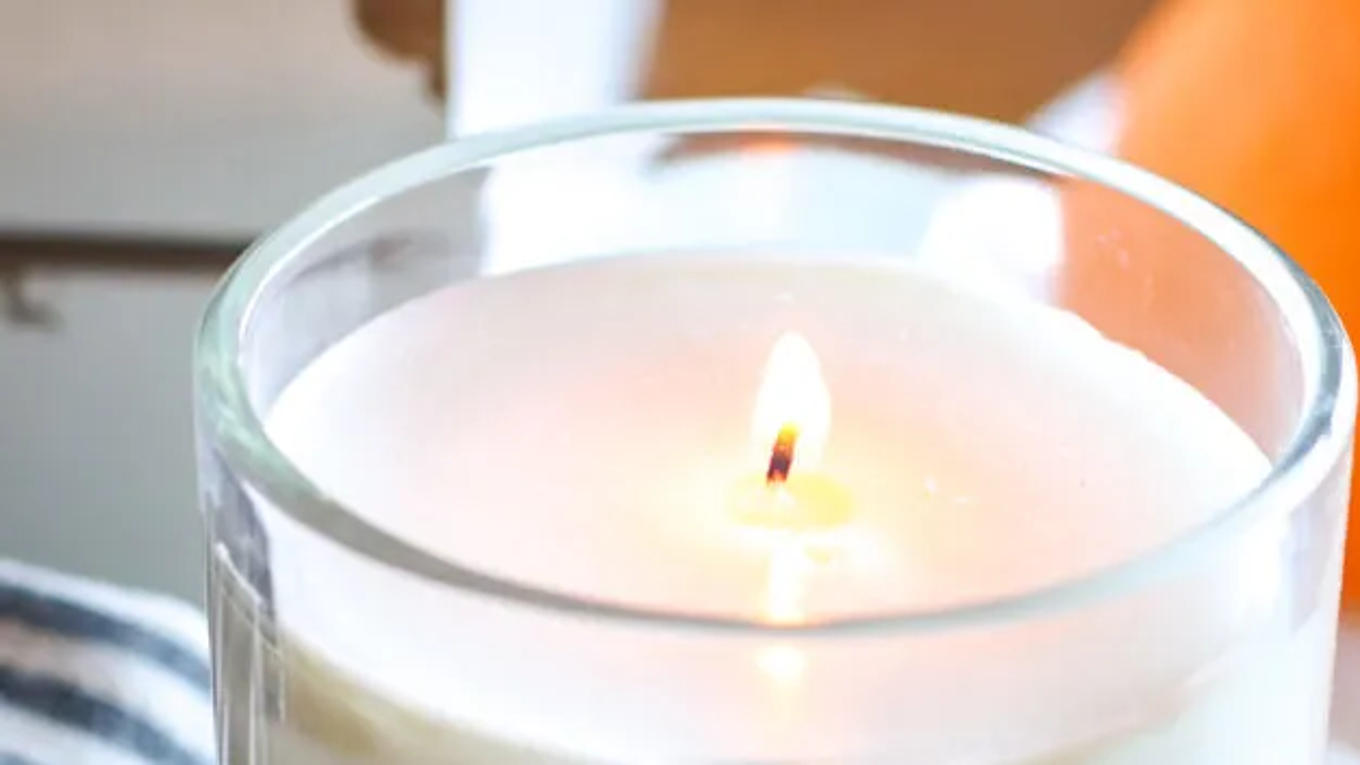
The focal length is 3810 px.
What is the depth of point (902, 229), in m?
0.304
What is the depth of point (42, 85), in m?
0.400
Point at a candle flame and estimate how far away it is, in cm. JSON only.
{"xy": [791, 409], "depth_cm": 27.8}
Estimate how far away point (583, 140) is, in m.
0.290
